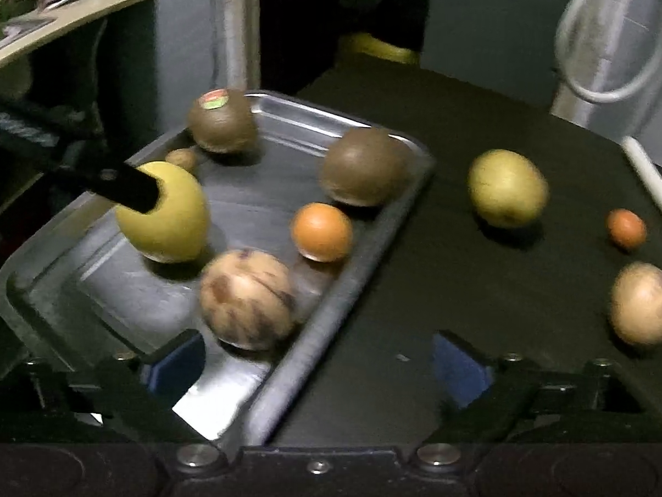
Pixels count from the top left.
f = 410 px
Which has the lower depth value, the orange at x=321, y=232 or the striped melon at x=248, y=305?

the striped melon

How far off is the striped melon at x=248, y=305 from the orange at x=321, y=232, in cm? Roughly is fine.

7 centimeters

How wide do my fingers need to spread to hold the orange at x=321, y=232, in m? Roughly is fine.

0.04 meters

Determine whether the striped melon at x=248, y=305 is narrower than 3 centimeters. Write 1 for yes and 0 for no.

0

